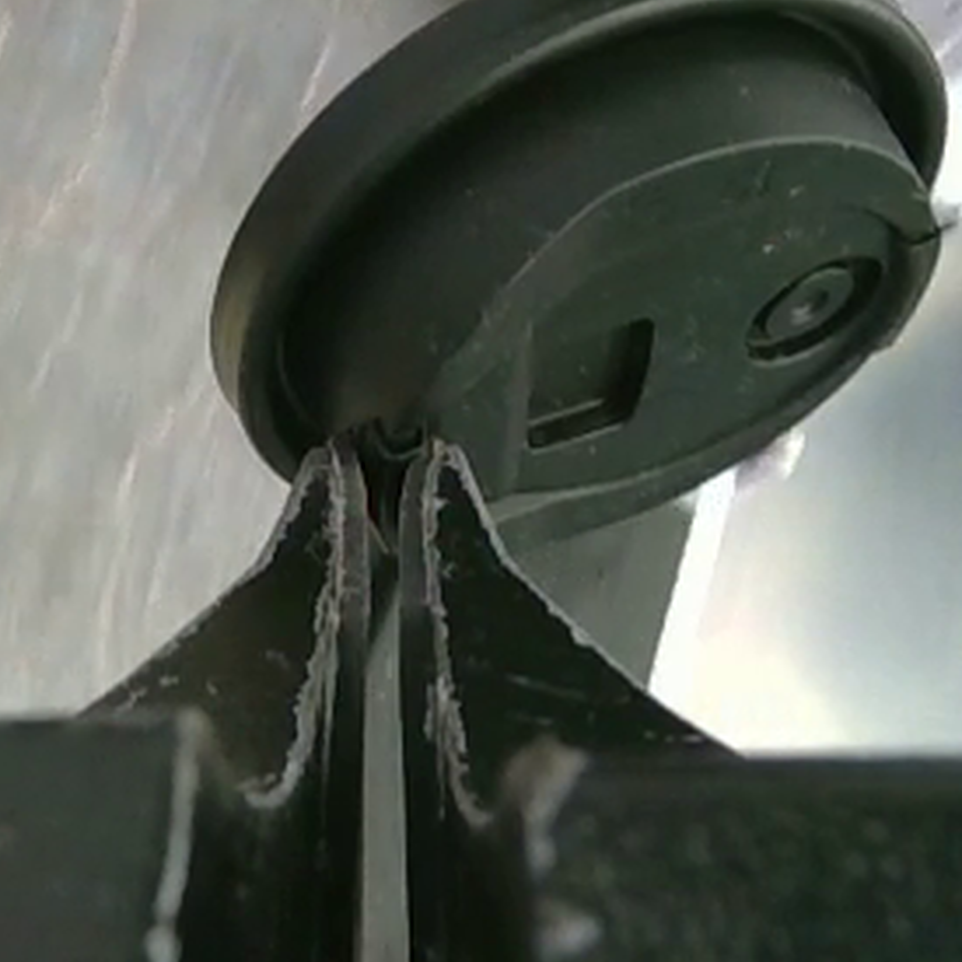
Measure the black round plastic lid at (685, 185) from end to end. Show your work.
Real size: about 8.3 cm
Endpoints: (247, 425), (928, 53)
Size in the image = sqrt((928 - 247)^2 + (425 - 53)^2) = 776 px
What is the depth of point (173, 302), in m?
0.435
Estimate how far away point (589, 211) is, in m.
0.125
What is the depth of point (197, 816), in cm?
3.7
